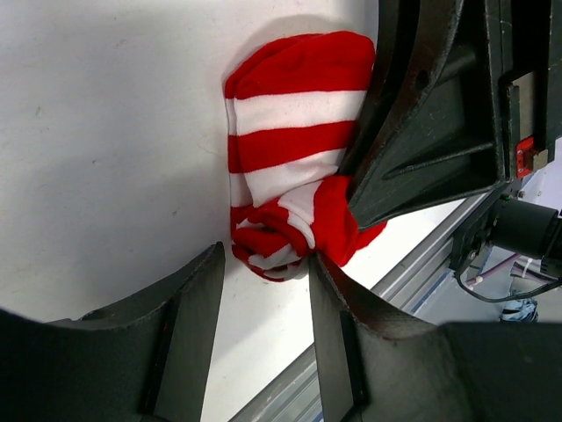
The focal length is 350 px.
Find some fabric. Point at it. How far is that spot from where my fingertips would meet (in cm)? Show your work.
Where the fingertips would meet: at (266, 254), depth ≈ 14.9 cm
Fabric: at (295, 96), depth ≈ 14.5 cm
Ahead = object depth − fingertip depth = 14.5 − 14.9 = -0.4 cm
Right of the fingertips ≈ 1.3 cm
Down from the fingertips ≈ -6.7 cm
Straight-line distance = √(ahead² + right² + down²) = √((-0.4)² + 1.3² + (-6.7)²) = 6.8 cm
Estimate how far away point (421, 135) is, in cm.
15.3
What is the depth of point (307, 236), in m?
0.149
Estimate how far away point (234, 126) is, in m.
0.140
